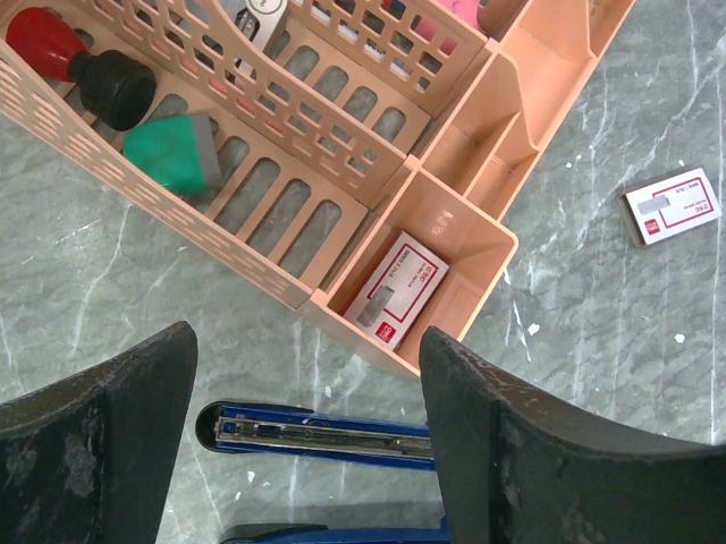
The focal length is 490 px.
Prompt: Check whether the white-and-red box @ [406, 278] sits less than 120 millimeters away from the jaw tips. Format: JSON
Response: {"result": false}

